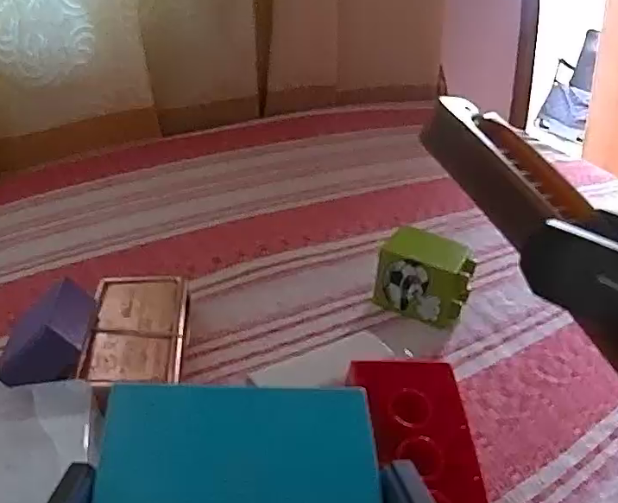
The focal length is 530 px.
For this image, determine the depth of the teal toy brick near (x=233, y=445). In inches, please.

4.2 inches

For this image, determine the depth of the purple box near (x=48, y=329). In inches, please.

6.8 inches

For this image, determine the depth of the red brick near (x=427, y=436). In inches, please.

5.2 inches

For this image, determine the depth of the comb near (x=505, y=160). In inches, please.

5.2 inches

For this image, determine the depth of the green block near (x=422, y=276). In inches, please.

9.2 inches

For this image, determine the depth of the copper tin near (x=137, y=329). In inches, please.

8.0 inches

